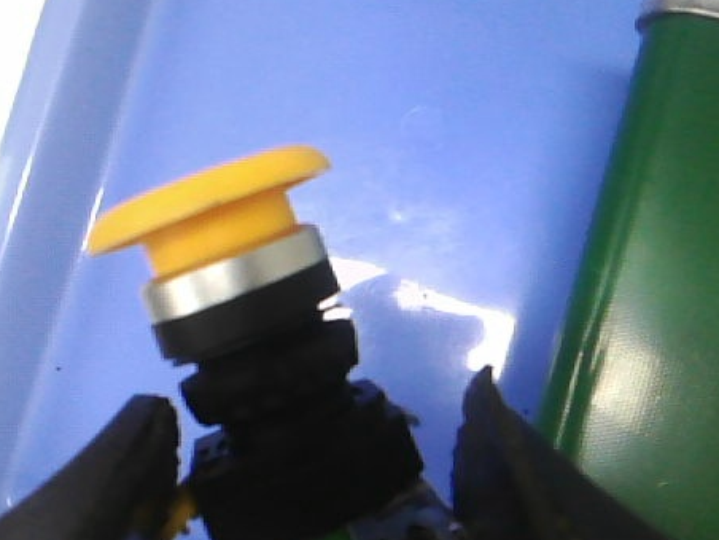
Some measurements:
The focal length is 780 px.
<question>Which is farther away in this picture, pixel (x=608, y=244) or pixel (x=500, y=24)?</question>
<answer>pixel (x=500, y=24)</answer>
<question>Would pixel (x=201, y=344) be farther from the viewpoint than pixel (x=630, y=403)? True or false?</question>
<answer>false</answer>
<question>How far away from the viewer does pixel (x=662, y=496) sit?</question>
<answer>193 mm</answer>
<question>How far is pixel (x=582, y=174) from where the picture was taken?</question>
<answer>259 mm</answer>
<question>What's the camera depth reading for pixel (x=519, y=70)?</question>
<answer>267 mm</answer>
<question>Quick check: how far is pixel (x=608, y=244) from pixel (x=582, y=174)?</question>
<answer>64 mm</answer>
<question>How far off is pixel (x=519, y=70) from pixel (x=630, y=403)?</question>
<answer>124 mm</answer>
